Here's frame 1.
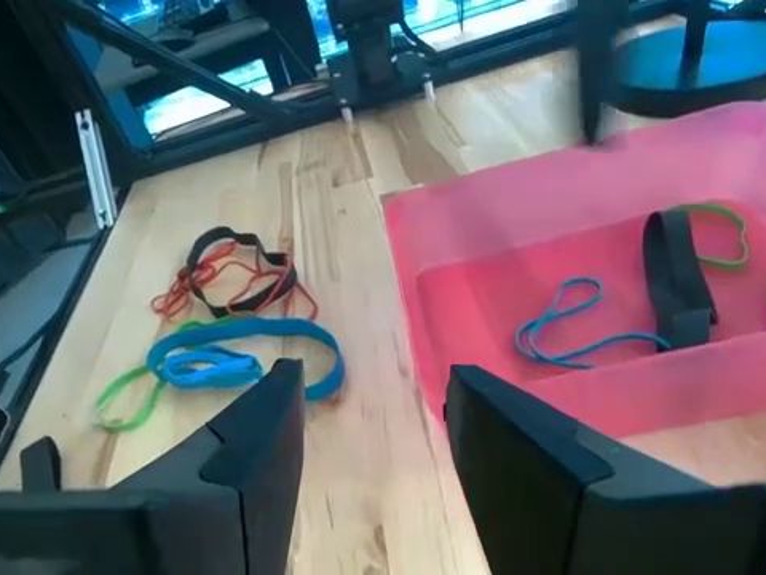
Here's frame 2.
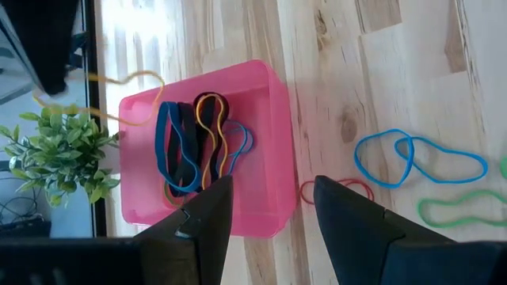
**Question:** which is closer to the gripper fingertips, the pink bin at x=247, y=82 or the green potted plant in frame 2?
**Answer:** pink bin

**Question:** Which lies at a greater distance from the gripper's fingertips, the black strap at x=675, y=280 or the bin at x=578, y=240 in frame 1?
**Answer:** bin

